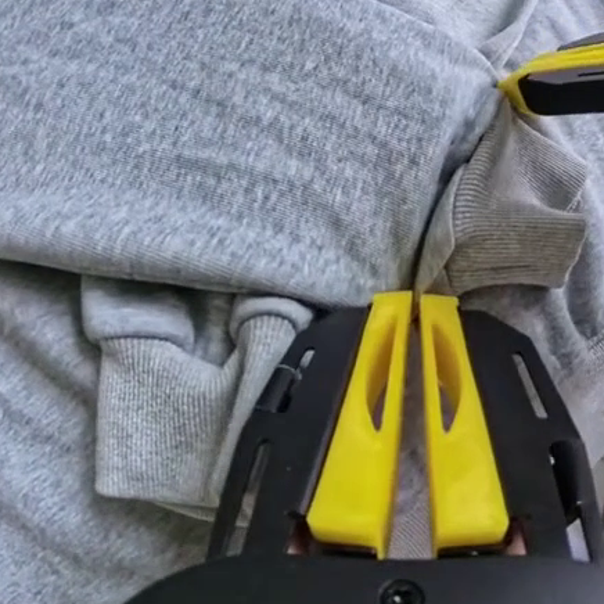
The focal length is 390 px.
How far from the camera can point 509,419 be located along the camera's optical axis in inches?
2.84

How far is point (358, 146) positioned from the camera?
0.169 metres

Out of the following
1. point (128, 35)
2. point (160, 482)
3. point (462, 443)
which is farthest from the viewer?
point (128, 35)

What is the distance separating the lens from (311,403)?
0.286 ft

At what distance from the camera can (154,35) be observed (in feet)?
0.586

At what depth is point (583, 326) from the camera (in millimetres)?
179

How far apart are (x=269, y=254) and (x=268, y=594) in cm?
12.6

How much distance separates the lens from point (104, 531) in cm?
16.7

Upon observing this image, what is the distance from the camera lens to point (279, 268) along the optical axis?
15.7 cm

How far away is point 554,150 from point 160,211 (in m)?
0.206

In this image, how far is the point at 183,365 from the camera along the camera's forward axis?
155 millimetres

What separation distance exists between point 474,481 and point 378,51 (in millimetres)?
194

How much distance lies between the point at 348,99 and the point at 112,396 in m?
0.167

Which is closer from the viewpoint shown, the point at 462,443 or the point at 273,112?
the point at 462,443

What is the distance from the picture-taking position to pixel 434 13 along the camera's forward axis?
18.2 cm

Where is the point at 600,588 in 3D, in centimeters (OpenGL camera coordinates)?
(3.9, -4.3, -3.6)

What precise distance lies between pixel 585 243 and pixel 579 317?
0.144 ft

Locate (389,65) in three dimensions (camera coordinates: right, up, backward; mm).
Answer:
(38, 119, -171)

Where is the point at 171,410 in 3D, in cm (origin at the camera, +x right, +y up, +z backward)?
(-5.3, -4.2, -15.1)

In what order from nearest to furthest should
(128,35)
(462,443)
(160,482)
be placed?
1. (462,443)
2. (160,482)
3. (128,35)

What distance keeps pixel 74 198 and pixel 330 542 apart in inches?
6.94

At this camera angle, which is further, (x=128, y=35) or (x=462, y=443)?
(x=128, y=35)
